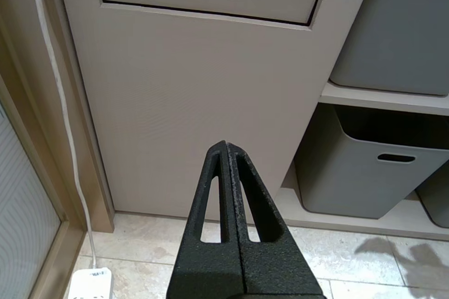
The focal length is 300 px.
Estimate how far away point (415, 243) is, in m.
0.851
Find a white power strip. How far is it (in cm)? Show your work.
Location: (90, 290)
Endpoints: (68, 293), (110, 294)
Size in the image = √((110 - 68)² + (294 - 293)²) = 42 px
Real size ≈ 9.6 cm
Distance = focal length · real size / size in the image = 300 · 9.6 / 42 = 68.6 cm
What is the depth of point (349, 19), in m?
0.413
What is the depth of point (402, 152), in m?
0.628
